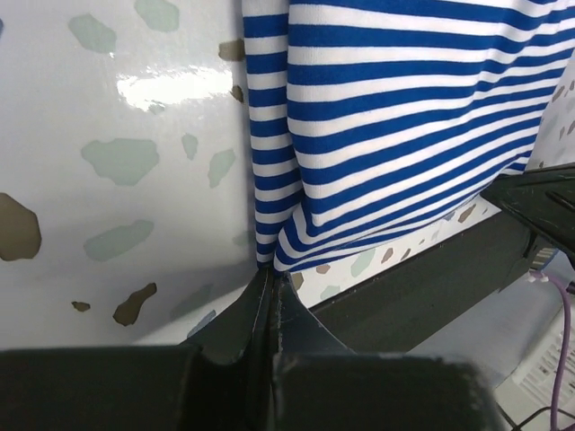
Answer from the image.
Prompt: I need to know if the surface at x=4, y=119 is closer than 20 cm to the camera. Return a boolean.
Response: true

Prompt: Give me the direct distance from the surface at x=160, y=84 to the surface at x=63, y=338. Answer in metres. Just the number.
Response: 0.089

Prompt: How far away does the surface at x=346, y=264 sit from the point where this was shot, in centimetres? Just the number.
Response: 19.1

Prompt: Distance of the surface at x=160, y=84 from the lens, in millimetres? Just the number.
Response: 95

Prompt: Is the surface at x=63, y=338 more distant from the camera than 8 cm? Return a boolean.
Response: true

